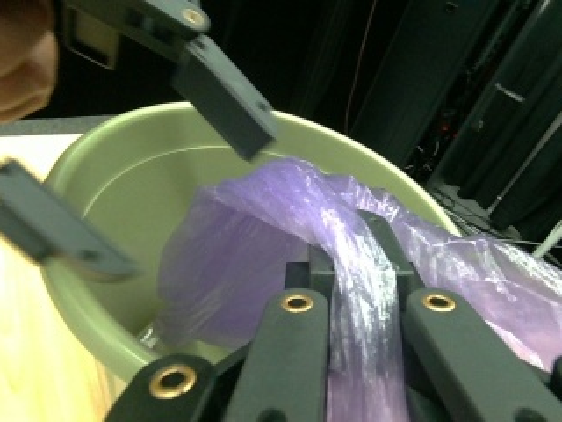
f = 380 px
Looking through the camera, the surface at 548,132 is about 176.3 cm away.
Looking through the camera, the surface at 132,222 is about 24.0 cm away.
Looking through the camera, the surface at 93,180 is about 20.1 cm away.
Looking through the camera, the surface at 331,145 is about 28.0 cm away.
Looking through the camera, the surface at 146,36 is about 12.7 cm away.
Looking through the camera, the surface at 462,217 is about 195.3 cm away.
